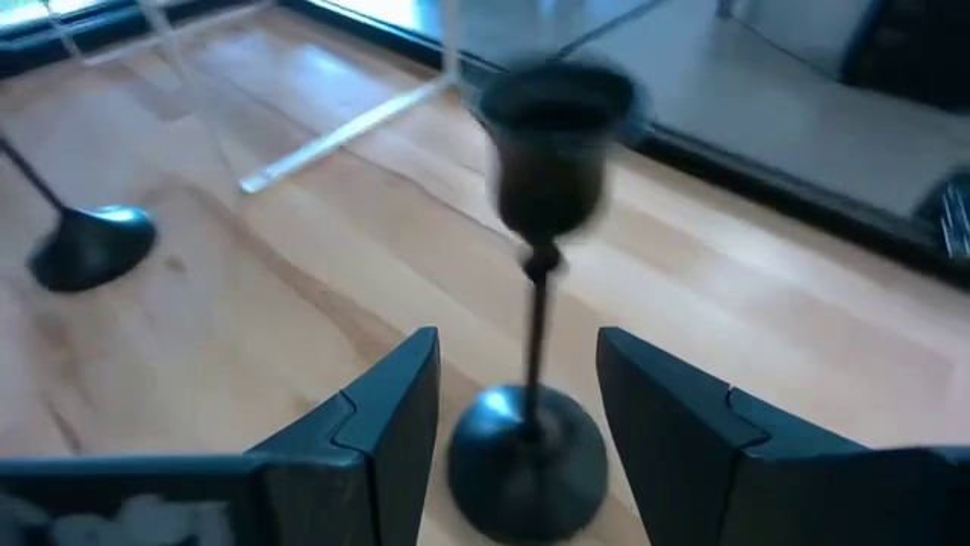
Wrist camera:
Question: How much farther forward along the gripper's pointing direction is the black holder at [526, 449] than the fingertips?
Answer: Moving straight along its axis, the tool tip reaches the level of the black holder at [526, 449] after 0.061 m.

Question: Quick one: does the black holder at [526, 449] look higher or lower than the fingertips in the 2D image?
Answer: In the 2D image, the black holder at [526, 449] appears lower than the fingertips.

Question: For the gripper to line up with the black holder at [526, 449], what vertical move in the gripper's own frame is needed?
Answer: The up/down offset of the black holder at [526, 449] from the tool axis, in the gripper's own frame, is 0.079 m down.

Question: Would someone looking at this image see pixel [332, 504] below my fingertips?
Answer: Yes.

